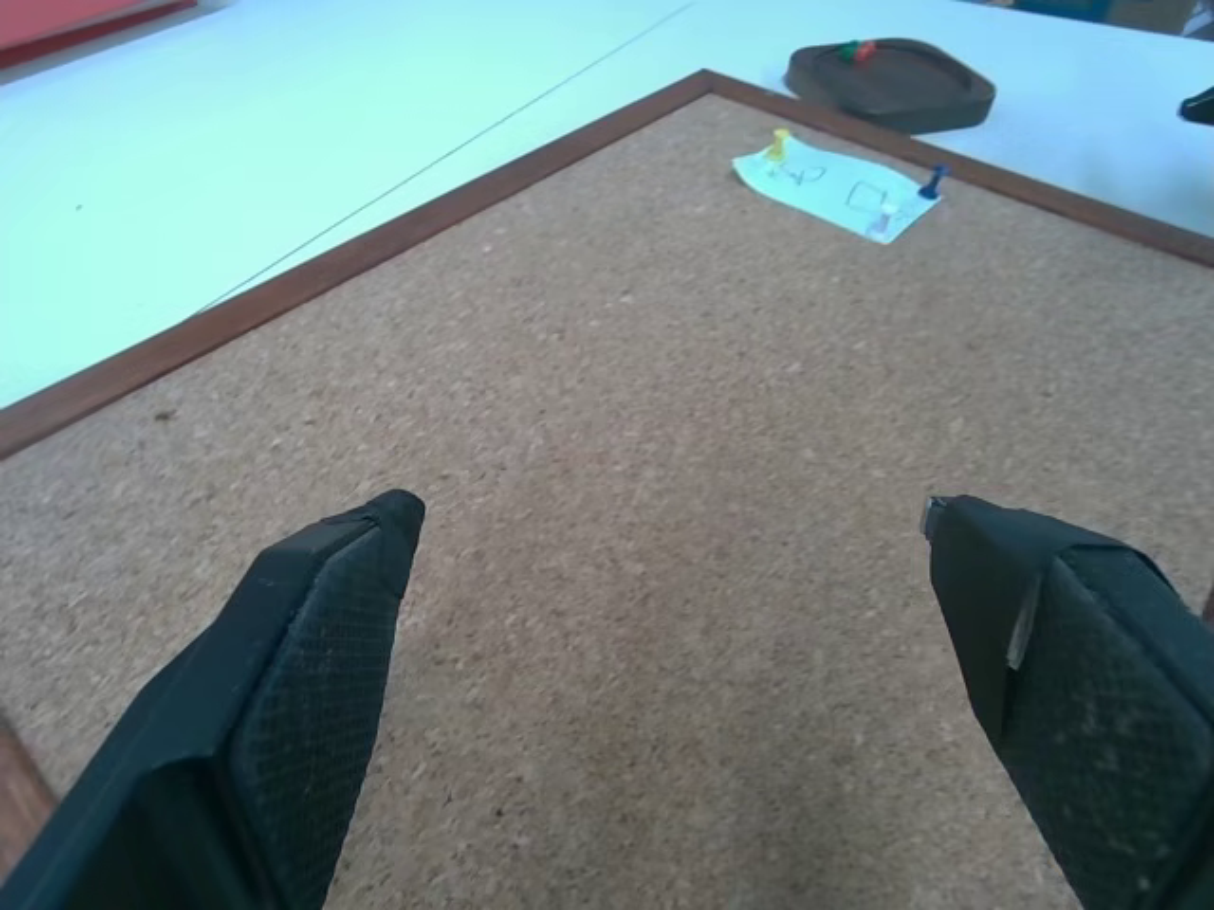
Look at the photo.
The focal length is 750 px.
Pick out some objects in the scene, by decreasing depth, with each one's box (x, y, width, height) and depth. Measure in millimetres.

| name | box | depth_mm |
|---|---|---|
| black plastic object | [785, 38, 211, 97] | 381 |
| yellow push pin | [764, 127, 27, 38] | 332 |
| light green paper note | [732, 136, 207, 109] | 306 |
| framed cork board | [0, 72, 1214, 836] | 215 |
| black plastic object | [926, 497, 288, 413] | 67 |

